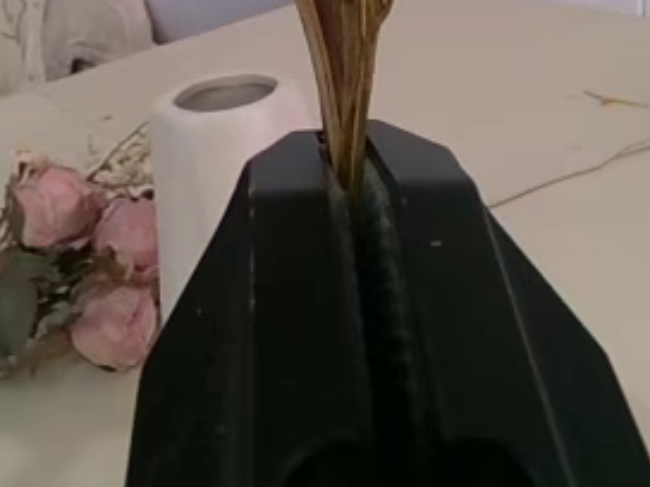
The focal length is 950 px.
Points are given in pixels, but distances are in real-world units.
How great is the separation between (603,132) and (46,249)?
0.31 meters

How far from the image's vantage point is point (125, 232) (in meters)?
0.36

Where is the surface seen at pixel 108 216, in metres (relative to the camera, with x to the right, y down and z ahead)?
(-0.084, -0.011, 0.363)

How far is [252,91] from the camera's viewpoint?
0.876 ft

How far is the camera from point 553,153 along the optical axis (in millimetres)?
501

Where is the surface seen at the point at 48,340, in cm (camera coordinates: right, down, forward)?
(-11.0, 3.8, 37.8)

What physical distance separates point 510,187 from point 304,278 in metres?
0.42

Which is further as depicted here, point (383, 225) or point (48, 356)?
point (48, 356)

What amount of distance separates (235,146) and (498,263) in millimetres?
180

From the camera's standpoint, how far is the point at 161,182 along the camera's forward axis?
0.847 ft

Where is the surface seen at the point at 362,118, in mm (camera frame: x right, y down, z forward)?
(3, -12, 87)

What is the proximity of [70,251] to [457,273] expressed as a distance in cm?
32.0

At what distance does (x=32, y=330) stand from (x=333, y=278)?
1.049 feet

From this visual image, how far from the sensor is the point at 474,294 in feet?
0.23

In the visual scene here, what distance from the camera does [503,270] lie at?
7.2cm

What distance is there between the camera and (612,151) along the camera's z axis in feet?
1.62

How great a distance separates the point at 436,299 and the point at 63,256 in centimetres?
32.3

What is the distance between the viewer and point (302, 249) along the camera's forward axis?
72 millimetres

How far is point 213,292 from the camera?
71 millimetres
